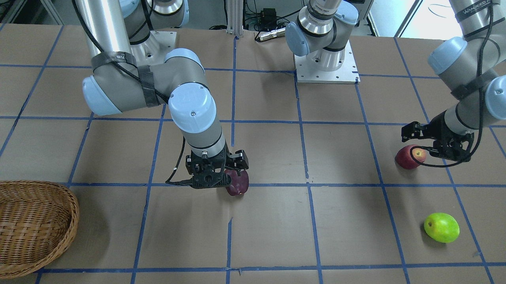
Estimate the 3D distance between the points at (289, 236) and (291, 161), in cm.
23.9
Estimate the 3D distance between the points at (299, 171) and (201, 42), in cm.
69.5
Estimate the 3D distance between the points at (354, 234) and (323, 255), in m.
0.113
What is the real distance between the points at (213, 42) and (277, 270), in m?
0.913
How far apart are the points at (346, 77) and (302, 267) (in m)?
0.730
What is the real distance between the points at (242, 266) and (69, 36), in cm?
114.1
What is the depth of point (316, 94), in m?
1.046
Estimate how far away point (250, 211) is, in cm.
81.2
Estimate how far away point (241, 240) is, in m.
0.770
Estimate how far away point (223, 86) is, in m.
1.041
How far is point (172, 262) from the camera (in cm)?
73.5
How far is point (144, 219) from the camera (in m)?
0.789
